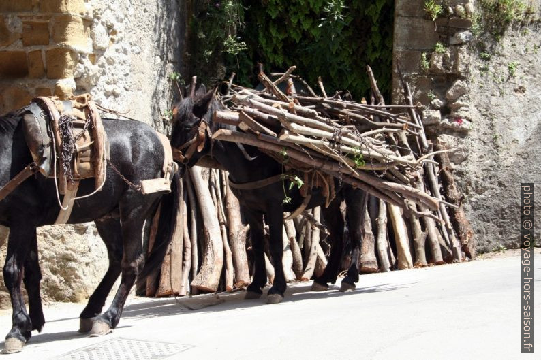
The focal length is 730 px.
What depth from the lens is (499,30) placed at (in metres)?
10.5

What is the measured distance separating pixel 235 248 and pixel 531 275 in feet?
10.9

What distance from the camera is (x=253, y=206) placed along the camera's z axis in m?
7.26

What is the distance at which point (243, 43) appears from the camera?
33.4 ft

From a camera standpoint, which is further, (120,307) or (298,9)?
(298,9)

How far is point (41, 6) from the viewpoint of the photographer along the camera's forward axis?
22.7 ft

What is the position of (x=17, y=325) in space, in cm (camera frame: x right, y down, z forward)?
(-180, 104, 521)

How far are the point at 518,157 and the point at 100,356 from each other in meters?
7.31

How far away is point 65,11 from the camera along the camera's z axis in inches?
270

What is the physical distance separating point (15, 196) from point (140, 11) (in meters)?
3.90

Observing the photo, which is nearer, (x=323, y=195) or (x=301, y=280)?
(x=323, y=195)

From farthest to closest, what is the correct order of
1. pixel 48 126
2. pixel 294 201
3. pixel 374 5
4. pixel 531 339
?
1. pixel 374 5
2. pixel 294 201
3. pixel 48 126
4. pixel 531 339

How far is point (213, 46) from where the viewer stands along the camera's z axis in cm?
998

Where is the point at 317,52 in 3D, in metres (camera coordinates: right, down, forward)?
(0.68, -1.85, 10.66)

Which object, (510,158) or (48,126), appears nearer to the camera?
(48,126)

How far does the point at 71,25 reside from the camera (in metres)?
6.92

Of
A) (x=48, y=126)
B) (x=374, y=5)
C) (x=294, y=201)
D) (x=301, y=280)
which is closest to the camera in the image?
(x=48, y=126)

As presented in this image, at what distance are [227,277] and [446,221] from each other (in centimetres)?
319

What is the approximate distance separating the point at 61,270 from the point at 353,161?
3065 mm

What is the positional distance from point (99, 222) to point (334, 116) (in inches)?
105

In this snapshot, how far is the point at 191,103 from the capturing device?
6820 mm

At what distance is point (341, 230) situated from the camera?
8.06m

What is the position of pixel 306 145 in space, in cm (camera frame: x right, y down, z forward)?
(33, -32, 682)
